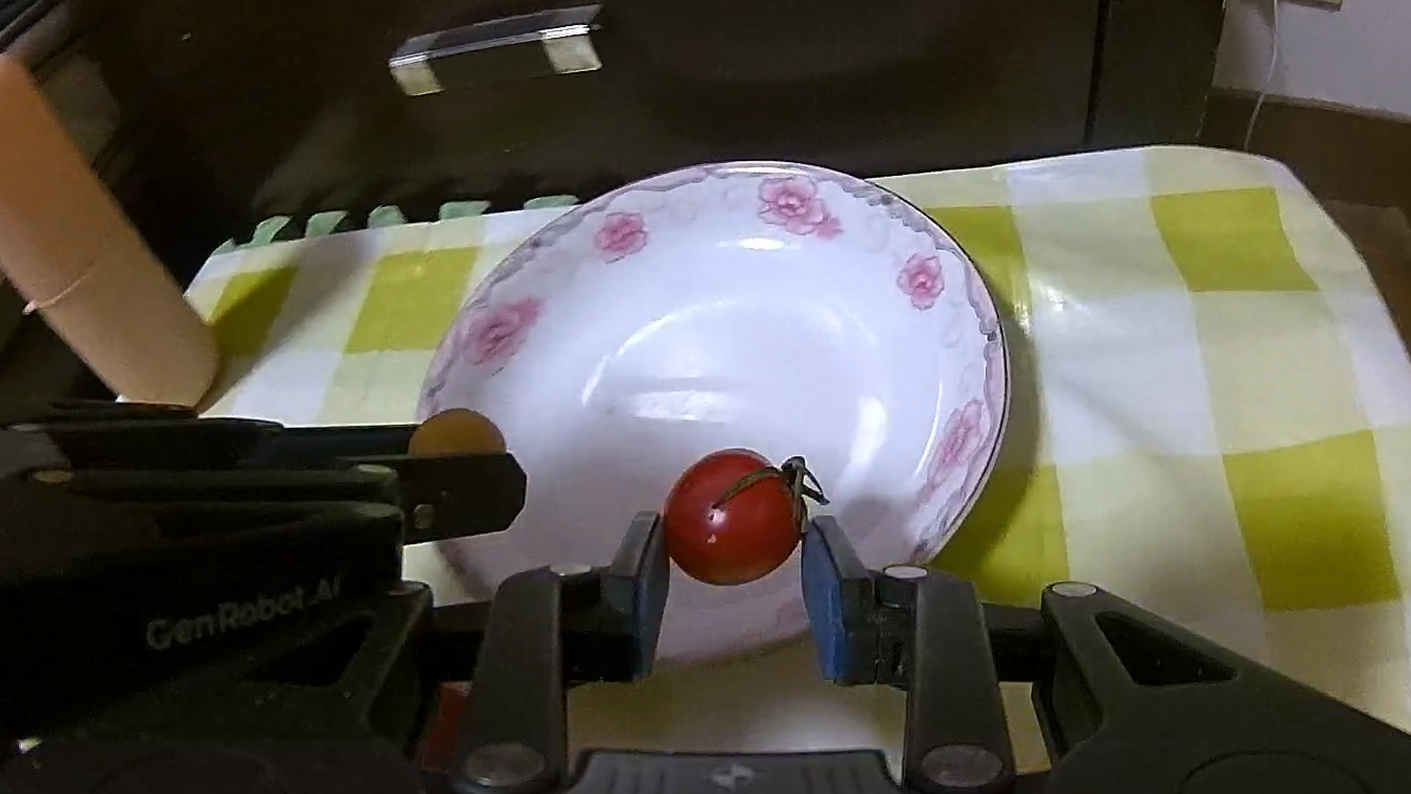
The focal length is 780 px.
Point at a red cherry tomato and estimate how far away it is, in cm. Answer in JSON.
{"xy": [733, 530], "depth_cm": 13.8}
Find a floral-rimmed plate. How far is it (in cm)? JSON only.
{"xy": [773, 309], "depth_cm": 26.9}
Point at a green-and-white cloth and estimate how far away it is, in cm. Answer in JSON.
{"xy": [1226, 446], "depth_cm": 20.5}
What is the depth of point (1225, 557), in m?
0.185
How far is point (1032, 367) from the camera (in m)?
0.241
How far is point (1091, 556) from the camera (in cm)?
19.9
